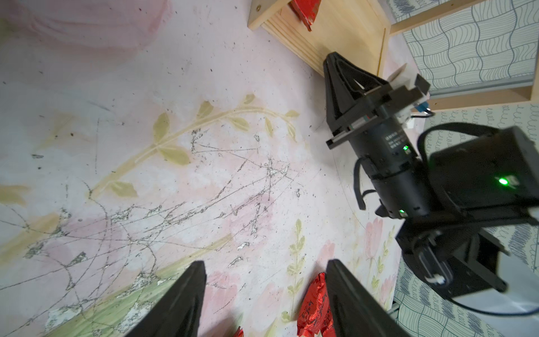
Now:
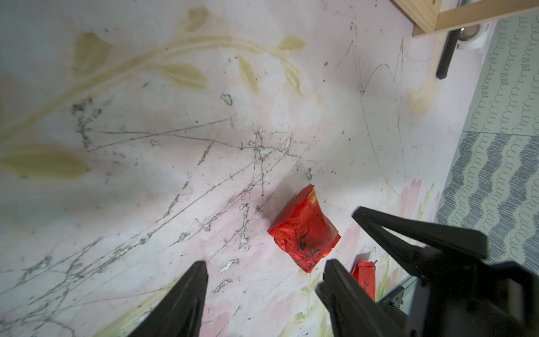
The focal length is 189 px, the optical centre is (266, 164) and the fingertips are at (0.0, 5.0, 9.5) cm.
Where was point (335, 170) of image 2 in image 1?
[315, 194]
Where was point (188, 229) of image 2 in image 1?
[225, 210]
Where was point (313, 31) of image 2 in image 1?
[303, 109]
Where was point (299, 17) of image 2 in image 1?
[297, 101]
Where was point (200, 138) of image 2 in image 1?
[241, 157]
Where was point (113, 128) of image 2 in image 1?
[205, 144]
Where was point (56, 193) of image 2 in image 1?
[174, 171]
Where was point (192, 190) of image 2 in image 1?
[232, 185]
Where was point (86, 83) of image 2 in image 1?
[200, 121]
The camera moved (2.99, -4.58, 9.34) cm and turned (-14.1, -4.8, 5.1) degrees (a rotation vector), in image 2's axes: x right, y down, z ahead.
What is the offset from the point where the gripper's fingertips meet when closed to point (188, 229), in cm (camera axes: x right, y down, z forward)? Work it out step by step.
Match in image 1: (225, 210)
Lens distortion: small
With the camera's turn undone = (225, 210) rotated by (14.1, 4.8, -5.1) degrees = (244, 165)
Disparity in y = 165 - 229 = -64 px
Pixels from centre = 165 - 164 = 1 px
Depth = (focal length * move down - pixels from centre * move ahead) / disparity = (189 * (-4.58) - 1 * 9.34) / (-64) = (-865.62 - 9.34) / (-64) = -874.96 / (-64) = 13.7 cm
Right of the camera: about -5.6 cm
Down from the camera: about 4.4 cm
From the fingertips = (right, down, depth) - fingertips = (-5.6, 4.4, 13.7) - (0.0, 5.0, 9.5) = (-5.6, -0.6, 4.2) cm
Would closing now pinch that exact spot? no
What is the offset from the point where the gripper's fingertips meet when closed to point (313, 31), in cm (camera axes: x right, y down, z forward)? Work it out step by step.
Match in image 1: (303, 109)
Lens distortion: small, but non-square pixels can throw off triangulation
Estimated depth: about 16.0 cm
Right of the camera: about 4.0 cm
Down from the camera: about -10.5 cm
From the fingertips = (right, down, depth) - fingertips = (4.0, -10.5, 16.0) - (0.0, 5.0, 9.5) = (4.0, -15.5, 6.5) cm
Would closing now pinch that exact spot? no
